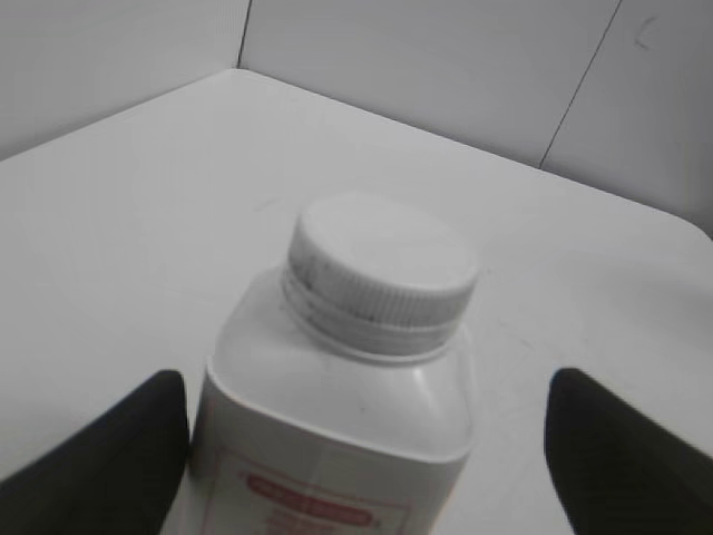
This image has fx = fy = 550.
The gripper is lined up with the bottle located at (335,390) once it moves 0.3 in left and 0.6 in up.
